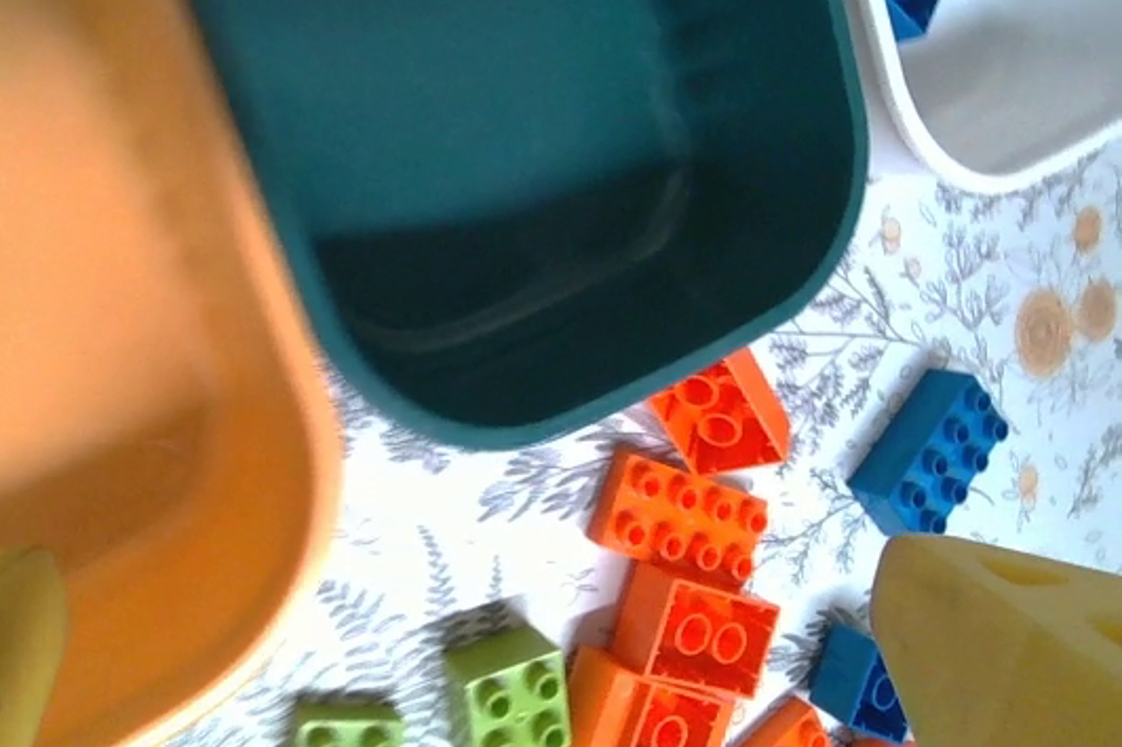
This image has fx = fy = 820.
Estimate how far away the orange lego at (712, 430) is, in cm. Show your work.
Real span ≈ 3.6 cm
Endpoints: (678, 449), (774, 397)
Span in pixels = √((774 - 678)² + (449 - 397)²) = 109 px
Depth = focal length · real span / span in pixels = 820 · 3.6 / 109 = 27.1 cm
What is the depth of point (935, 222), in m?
0.333
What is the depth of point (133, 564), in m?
0.206
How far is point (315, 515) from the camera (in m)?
0.165
